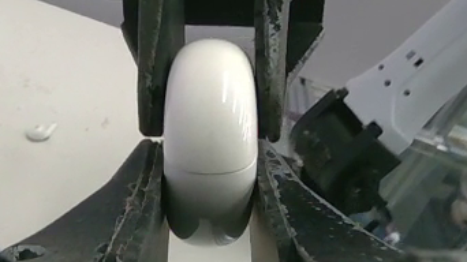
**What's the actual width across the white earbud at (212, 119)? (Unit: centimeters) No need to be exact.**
2 centimeters

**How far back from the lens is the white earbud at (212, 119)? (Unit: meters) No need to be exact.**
0.11 meters

